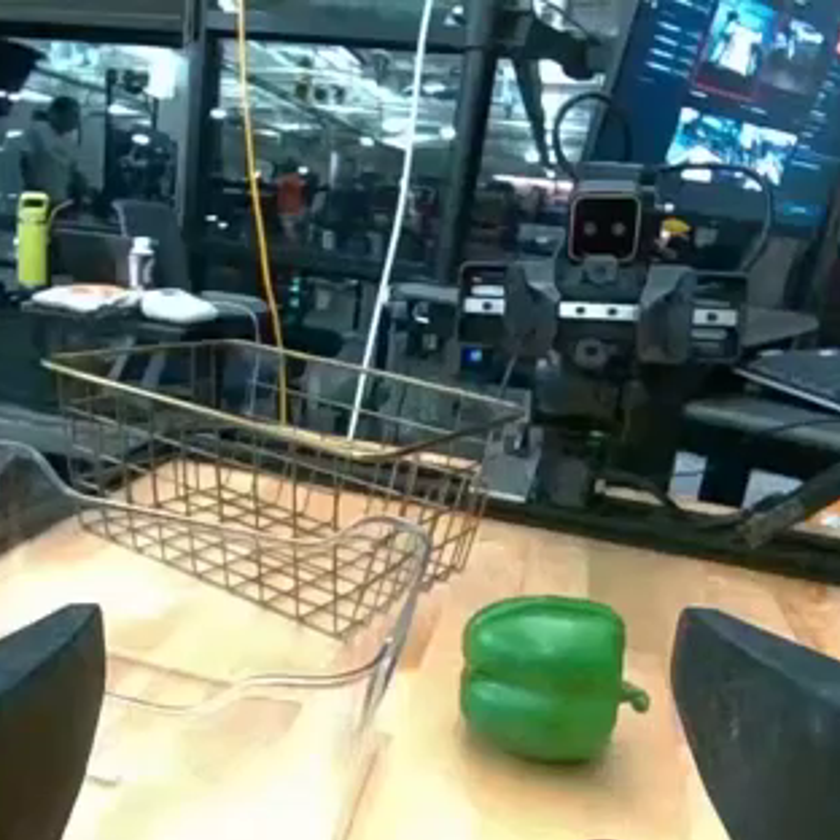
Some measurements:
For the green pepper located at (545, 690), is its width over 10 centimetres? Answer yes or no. No
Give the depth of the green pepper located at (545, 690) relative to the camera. 40.5 centimetres
